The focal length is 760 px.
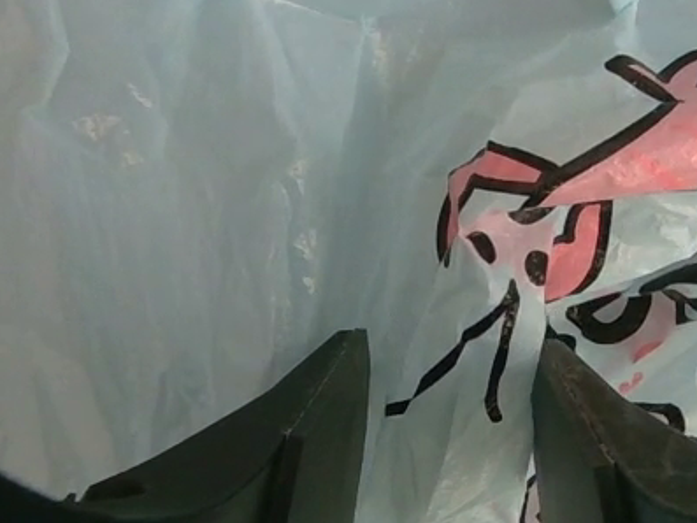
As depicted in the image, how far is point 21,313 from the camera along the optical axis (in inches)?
5.57

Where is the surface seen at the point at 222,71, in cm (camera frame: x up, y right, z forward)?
(3.4, -2.2, 13.9)

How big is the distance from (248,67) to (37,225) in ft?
0.149

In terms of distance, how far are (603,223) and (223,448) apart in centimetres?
7.8

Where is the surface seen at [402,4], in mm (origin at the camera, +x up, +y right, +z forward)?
(46, 10, 137)

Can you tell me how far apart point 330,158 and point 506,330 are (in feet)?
0.146

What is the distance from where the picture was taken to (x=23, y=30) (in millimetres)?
137

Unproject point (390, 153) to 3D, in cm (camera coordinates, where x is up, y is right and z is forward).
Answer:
(2.0, 0.8, 13.9)

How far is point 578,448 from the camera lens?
0.087 metres

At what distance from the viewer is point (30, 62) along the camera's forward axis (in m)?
0.138

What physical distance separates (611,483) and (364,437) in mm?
72

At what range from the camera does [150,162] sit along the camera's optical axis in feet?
0.462

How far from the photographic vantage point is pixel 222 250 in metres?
0.142

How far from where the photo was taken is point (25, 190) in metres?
0.139

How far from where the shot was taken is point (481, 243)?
0.133 m

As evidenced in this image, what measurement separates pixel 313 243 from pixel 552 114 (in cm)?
4.9

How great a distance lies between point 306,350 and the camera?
0.142 meters

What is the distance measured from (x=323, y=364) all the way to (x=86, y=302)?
46 millimetres
